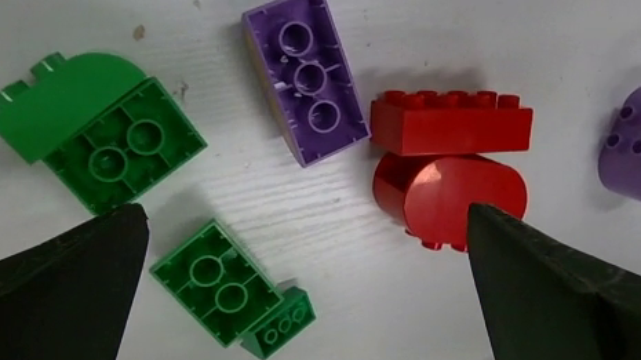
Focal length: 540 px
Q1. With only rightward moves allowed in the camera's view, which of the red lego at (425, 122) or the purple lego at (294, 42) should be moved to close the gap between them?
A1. the purple lego

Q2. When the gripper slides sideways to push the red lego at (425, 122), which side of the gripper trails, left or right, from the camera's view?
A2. left

